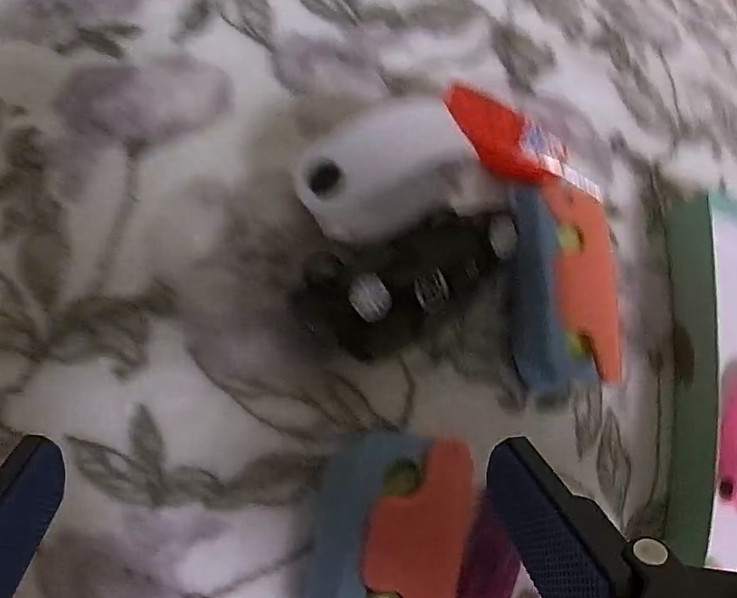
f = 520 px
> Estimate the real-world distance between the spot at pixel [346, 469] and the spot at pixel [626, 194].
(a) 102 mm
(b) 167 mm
(b) 167 mm
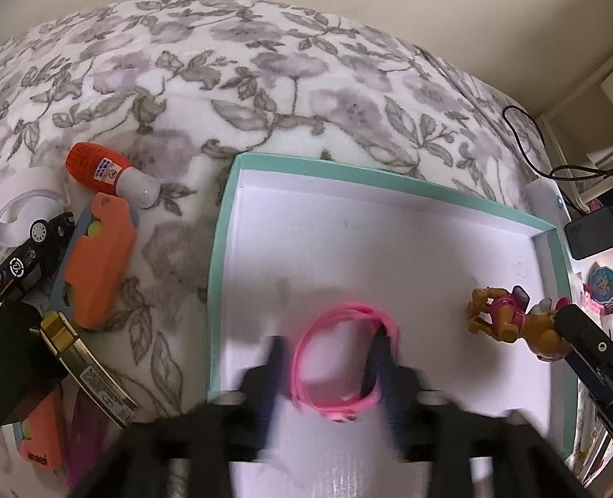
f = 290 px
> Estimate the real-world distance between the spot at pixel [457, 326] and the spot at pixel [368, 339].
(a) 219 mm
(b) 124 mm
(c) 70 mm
(c) 70 mm
